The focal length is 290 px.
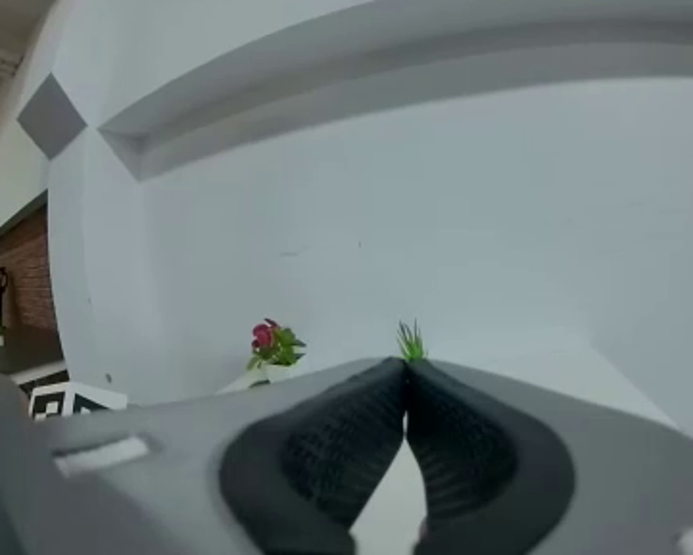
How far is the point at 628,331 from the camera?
452 millimetres

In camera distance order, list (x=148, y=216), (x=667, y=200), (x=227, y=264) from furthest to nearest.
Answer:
(x=148, y=216)
(x=227, y=264)
(x=667, y=200)

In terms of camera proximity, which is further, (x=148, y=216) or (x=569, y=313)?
(x=148, y=216)

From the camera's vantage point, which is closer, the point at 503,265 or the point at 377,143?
the point at 503,265

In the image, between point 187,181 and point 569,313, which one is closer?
point 569,313

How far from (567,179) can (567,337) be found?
1.095 ft

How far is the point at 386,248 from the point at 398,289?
90 mm

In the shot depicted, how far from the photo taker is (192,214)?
79.5cm

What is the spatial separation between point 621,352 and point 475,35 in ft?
2.591

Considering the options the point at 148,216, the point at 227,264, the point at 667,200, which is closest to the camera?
the point at 667,200

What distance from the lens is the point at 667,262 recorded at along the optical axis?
0.394m

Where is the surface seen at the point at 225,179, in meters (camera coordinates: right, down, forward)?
(-0.329, -0.246, 0.736)

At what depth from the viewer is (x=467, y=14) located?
39.5 cm

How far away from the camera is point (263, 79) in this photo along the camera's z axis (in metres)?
0.629

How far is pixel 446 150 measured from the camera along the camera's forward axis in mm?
529

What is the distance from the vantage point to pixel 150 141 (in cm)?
83.8

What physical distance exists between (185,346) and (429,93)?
977mm

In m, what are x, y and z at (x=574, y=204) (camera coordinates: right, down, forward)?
(0.454, -0.130, 0.453)

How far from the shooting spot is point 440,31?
0.460 m

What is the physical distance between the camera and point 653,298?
0.419m

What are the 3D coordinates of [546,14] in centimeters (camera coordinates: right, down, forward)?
(40.3, -54.5, 35.5)

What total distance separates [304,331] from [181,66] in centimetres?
70.0

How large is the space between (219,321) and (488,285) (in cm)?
69.5
